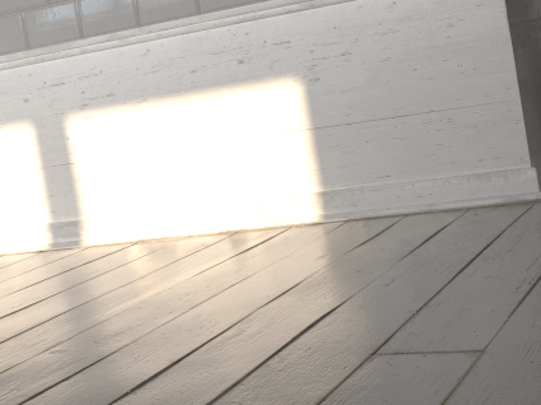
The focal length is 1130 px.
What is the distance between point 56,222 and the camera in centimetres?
334

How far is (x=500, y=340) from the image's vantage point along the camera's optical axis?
1.56 meters

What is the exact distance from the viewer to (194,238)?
3063mm

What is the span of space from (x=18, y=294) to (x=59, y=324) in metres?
0.46

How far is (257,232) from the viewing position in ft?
9.81

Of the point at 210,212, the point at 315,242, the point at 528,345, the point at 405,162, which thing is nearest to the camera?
the point at 528,345

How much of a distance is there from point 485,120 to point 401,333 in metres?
1.22

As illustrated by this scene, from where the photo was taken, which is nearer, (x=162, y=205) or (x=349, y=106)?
(x=349, y=106)

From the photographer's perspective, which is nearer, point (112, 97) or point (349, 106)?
point (349, 106)

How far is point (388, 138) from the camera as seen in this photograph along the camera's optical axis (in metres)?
2.90

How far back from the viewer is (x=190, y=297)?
223 cm

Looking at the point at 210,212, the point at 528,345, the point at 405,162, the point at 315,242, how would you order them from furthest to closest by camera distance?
1. the point at 210,212
2. the point at 405,162
3. the point at 315,242
4. the point at 528,345

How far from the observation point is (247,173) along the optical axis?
307cm

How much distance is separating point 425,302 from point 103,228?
1.59 m

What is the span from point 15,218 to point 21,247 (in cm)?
9

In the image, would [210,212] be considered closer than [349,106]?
No

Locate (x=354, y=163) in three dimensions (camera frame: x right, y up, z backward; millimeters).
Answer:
(217, 102, -2949)

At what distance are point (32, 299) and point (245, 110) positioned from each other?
86 centimetres

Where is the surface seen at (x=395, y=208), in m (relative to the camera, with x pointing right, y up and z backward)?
(0.32, -0.01, -2.90)

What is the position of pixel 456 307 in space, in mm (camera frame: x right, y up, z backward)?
(289, -163, -1797)

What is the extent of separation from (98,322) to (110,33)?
48.9 inches

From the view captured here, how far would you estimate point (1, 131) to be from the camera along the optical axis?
3.37 metres

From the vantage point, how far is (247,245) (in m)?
2.79
